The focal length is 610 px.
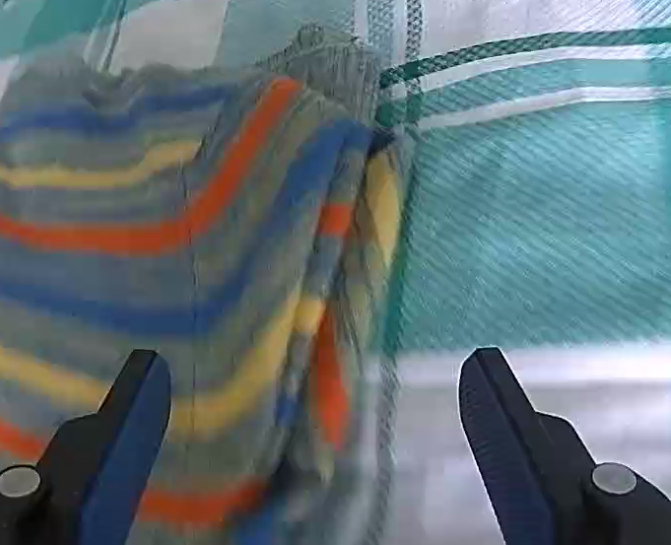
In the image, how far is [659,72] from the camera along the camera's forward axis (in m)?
0.14

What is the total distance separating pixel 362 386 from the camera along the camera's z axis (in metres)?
0.15

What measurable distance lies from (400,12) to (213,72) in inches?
2.97

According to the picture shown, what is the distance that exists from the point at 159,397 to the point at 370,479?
0.06 metres

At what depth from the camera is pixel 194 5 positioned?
0.813 ft

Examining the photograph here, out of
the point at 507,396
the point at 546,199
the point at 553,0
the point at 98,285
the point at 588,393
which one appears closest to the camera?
the point at 507,396

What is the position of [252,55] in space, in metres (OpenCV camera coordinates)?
(-0.031, -0.080, 0.214)

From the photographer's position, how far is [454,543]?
0.12 metres

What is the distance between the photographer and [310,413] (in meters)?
0.15

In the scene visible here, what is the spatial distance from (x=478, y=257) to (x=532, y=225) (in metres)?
0.02

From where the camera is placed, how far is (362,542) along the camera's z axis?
13.2 cm

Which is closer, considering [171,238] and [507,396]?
[507,396]

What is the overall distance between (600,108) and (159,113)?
0.521 ft

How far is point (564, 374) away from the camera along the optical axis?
0.418 ft

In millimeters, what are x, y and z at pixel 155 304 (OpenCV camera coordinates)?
(-55, 10, 180)

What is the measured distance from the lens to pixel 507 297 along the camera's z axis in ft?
0.46

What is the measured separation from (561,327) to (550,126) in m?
0.06

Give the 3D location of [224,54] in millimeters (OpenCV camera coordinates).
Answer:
(-43, -84, 222)

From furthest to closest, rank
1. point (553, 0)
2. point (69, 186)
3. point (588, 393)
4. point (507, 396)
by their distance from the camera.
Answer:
1. point (69, 186)
2. point (553, 0)
3. point (588, 393)
4. point (507, 396)

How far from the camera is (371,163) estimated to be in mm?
170

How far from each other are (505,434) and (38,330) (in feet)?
0.56

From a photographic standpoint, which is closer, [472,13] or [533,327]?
[533,327]

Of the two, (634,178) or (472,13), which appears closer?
(634,178)
